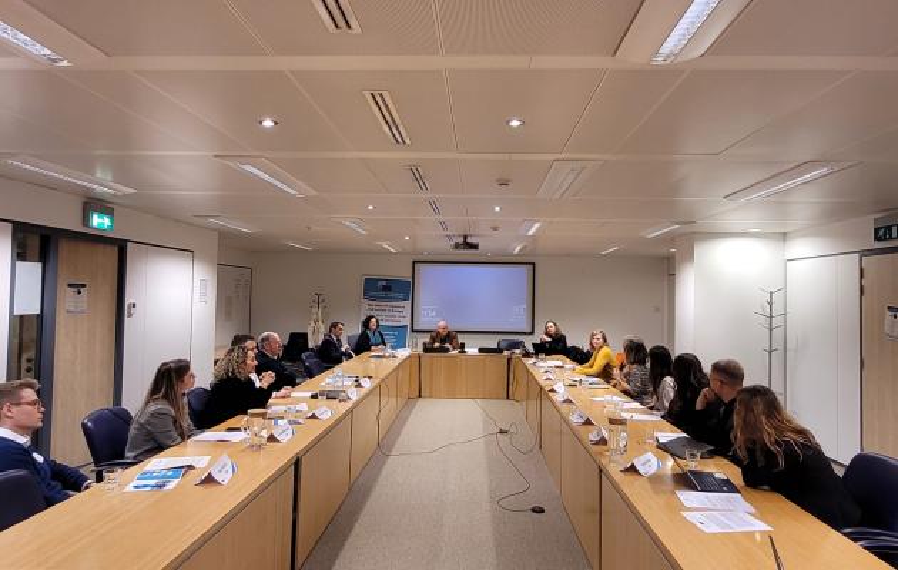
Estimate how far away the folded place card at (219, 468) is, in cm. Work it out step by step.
Opposite edges: (198, 484), (227, 455)
Real size: about 18.2 cm
Size in the image = sqrt((227 - 198)^2 + (484 - 455)^2) = 41 px
Focal length: about 500 px
Distance = focal length * real size / size in the image = 500 * 18.2 / 41 = 222.0 cm
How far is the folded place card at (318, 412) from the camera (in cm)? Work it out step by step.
Opposite edges: (307, 415), (332, 415)
Real size: about 16.8 cm
Size in the image = 332 - 307 = 25 px
Distance = focal length * real size / size in the image = 500 * 16.8 / 25 = 336.0 cm
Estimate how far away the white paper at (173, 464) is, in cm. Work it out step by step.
Opposite edges: (146, 464), (209, 461)
Real size: about 29.7 cm
Size in the image = sqrt((209 - 146)^2 + (464 - 461)^2) = 63 px
Distance = focal length * real size / size in the image = 500 * 29.7 / 63 = 235.7 cm
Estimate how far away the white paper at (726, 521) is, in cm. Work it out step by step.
Opposite edges: (681, 513), (772, 529)
Real size: about 33.9 cm
Size in the image = sqrt((772 - 681)^2 + (529 - 513)^2) = 92 px
Distance = focal length * real size / size in the image = 500 * 33.9 / 92 = 184.2 cm
